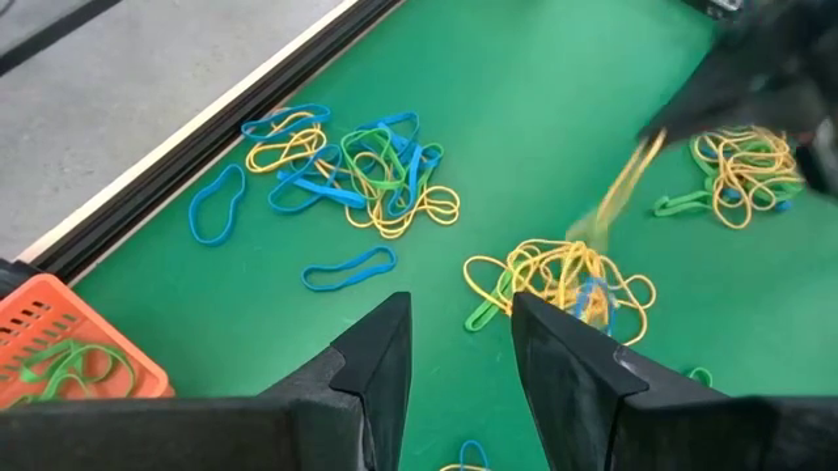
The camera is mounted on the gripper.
Q1. what's the forward distance to the orange basket near (47, 315) from the fingertips along the tool axis
A1. 145 millimetres

Q2. side-to-side offset of the orange basket near (47, 315) from fingertips
A2. Left by 258 millimetres

Q3. Need the vertical delta between the gripper's pointing axis and the orange basket near (47, 315) in gripper coordinates.
A3. Down by 87 millimetres

